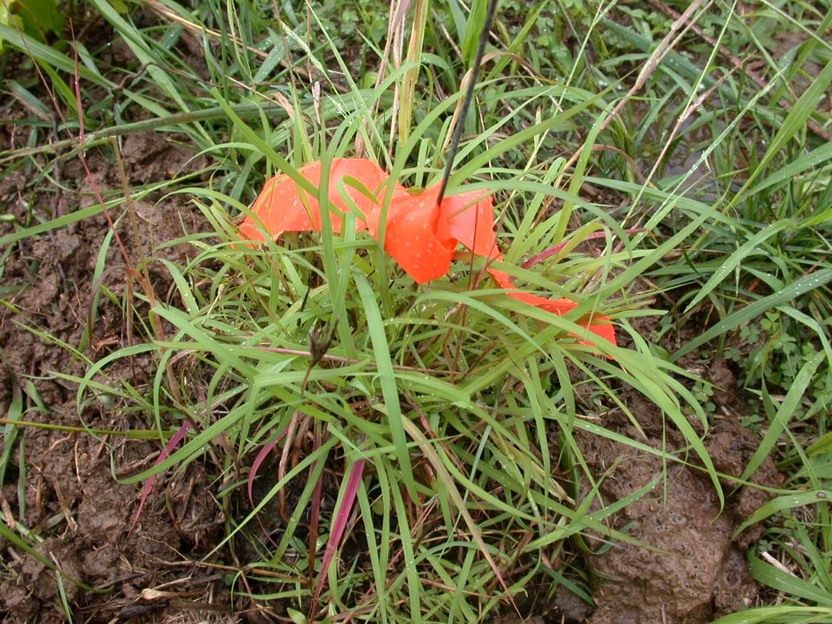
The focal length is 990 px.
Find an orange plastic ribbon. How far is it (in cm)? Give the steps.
Position in the image: (406, 225)
Endpoints: (266, 184), (612, 327)
Size in the image = sqrt((612 - 266)^2 + (327 - 184)^2) = 374 px
True size: about 17.0 cm
Depth = focal length * true size / size in the image = 990 * 17.0 / 374 = 45.0 cm
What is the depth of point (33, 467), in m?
0.55
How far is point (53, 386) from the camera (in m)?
0.57
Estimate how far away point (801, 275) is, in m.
0.59
